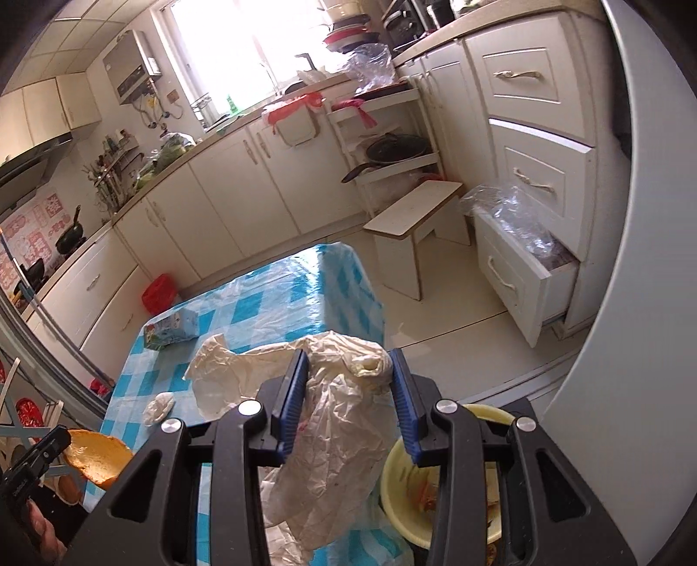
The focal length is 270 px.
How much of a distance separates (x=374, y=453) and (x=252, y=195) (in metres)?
1.366

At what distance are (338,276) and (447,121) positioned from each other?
2.272ft

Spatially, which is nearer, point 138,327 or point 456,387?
point 456,387

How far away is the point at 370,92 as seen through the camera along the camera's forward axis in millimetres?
781

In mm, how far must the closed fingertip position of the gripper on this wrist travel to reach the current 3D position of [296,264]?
339

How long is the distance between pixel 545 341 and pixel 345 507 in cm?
72.7

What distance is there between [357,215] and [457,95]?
33.23 inches

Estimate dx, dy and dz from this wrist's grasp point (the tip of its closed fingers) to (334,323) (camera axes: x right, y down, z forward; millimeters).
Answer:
(-19, 5, 228)

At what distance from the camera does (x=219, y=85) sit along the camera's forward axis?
1.267m

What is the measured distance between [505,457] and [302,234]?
142.8 centimetres

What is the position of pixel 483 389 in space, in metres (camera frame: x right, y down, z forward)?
(0.335, 0.241, 0.575)

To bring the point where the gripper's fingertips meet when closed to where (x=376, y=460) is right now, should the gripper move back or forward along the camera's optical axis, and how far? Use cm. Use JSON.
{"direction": "back", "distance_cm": 2.3}

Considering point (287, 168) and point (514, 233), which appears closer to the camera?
point (514, 233)

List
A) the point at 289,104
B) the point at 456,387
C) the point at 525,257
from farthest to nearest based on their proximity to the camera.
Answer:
the point at 289,104 > the point at 456,387 > the point at 525,257

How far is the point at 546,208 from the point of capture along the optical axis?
0.416m

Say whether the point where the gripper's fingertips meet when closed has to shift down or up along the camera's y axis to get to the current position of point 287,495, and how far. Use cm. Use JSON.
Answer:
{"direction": "down", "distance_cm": 4.9}

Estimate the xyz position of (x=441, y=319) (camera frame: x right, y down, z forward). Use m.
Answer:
(0.286, 0.082, 0.785)

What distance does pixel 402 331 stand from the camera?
2.664 ft

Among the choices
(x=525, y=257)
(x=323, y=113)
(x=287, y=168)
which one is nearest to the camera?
(x=525, y=257)

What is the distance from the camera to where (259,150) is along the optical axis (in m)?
1.101

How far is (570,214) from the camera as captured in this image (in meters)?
0.348

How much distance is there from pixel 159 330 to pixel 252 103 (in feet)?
5.426

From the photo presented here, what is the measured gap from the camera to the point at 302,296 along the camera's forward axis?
373mm

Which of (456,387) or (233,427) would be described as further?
(456,387)

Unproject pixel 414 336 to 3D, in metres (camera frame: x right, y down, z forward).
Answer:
(0.196, 0.133, 0.780)

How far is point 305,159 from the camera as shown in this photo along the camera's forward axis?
1142mm

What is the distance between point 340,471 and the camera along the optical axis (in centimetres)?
9.4
